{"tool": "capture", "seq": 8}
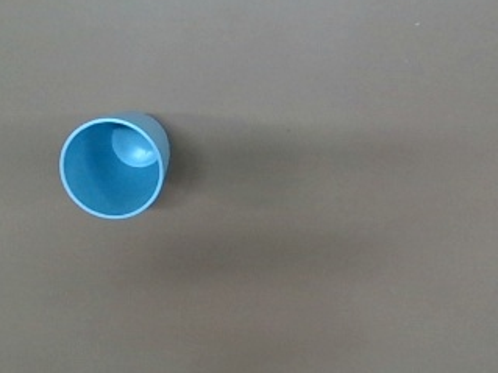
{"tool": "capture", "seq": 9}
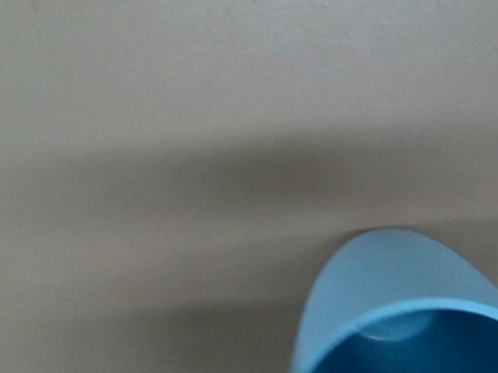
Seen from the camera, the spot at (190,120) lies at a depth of 0.235 m.
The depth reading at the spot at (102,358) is 0.267 m.
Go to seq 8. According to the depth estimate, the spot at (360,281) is 0.602 m from the camera.
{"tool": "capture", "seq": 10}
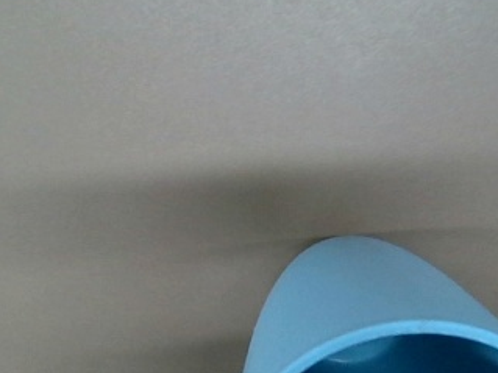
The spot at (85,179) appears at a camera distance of 0.218 m.
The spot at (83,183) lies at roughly 0.219 m from the camera.
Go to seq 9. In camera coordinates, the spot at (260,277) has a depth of 0.249 m.
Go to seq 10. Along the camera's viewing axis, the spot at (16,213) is 0.223 m out.
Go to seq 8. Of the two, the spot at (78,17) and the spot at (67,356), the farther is the spot at (67,356).
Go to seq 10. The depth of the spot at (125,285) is 0.226 m.
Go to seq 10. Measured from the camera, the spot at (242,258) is 0.220 m away.
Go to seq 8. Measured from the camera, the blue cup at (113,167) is 0.546 m away.
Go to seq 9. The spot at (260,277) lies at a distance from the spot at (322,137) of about 0.063 m.
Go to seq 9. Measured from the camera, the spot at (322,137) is 0.232 m away.
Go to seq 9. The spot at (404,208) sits 0.236 m from the camera.
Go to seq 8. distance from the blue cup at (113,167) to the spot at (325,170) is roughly 0.194 m
